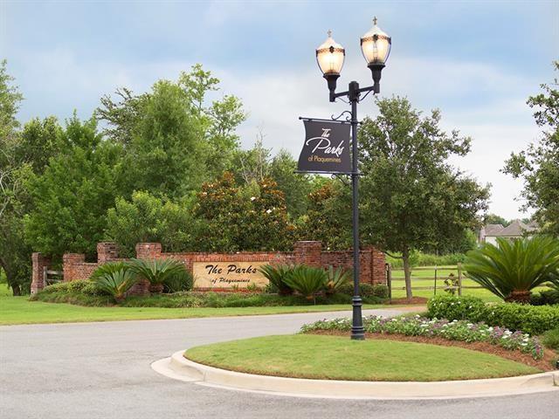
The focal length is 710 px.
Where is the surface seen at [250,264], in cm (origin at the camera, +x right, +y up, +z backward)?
(-113, -215, -2766)

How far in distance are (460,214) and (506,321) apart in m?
16.1

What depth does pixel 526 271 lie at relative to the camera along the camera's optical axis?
14141 millimetres

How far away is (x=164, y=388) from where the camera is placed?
957 cm

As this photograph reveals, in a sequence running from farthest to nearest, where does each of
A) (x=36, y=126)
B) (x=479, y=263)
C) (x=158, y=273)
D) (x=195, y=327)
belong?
(x=36, y=126)
(x=158, y=273)
(x=195, y=327)
(x=479, y=263)

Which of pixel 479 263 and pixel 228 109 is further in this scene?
pixel 228 109

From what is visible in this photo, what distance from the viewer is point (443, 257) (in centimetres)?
7281

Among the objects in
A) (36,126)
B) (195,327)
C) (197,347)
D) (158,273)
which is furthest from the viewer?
(36,126)

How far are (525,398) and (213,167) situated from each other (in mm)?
45914

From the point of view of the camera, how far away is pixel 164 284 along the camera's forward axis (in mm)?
27656

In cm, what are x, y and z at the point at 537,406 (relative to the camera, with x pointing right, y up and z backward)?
(307, -235, -849)

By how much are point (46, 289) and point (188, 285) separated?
723cm

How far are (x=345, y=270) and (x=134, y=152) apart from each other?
17.8 meters

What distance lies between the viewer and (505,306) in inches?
519

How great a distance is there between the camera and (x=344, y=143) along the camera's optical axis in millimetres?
12883

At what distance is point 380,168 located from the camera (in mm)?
28000

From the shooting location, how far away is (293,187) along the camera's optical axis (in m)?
61.7

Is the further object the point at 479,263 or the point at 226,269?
the point at 226,269

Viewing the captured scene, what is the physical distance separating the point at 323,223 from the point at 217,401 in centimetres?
2523

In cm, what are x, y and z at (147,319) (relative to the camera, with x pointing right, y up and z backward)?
(-395, -330, -2128)

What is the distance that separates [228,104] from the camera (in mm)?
60094

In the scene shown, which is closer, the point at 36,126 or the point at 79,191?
the point at 79,191

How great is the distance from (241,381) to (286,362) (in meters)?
0.82
